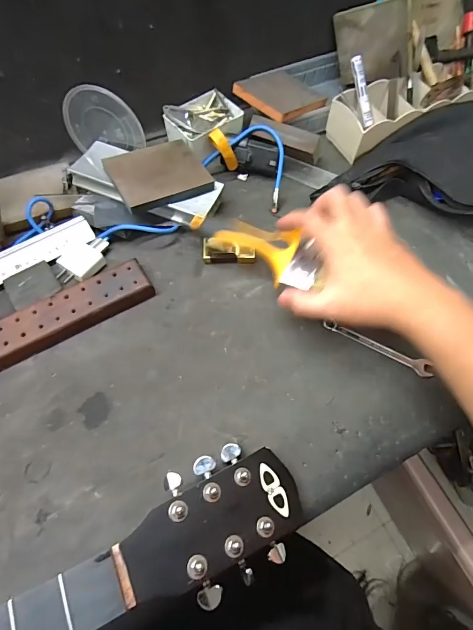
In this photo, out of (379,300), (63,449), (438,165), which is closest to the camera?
(379,300)

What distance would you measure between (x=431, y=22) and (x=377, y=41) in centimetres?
16.6

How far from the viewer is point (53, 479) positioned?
0.36m

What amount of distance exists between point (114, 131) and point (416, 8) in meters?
0.54

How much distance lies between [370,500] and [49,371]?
993 millimetres

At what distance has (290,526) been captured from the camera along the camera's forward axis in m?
0.32

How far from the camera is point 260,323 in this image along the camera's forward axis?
43.2cm

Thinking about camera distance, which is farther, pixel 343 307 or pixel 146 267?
pixel 146 267

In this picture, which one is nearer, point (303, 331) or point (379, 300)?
point (379, 300)

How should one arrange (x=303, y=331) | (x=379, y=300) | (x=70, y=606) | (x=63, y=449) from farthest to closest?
(x=303, y=331) > (x=63, y=449) > (x=379, y=300) > (x=70, y=606)

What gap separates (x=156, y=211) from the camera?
476mm

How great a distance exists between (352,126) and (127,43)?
32.9 centimetres

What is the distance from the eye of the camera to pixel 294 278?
1.282 feet

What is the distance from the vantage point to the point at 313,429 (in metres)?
0.38

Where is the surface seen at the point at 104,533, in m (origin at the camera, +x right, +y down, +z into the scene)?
(-0.128, 0.212, 0.341)

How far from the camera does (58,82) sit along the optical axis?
45.6 cm

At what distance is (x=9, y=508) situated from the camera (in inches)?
13.70

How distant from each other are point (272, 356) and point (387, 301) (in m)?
0.15

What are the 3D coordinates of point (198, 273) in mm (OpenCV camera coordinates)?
(-50, -55, 464)

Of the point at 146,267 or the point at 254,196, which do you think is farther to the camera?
the point at 254,196

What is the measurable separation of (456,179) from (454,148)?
55mm

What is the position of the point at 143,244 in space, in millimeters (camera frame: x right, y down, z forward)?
(-127, -96, 479)

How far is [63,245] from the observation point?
463mm
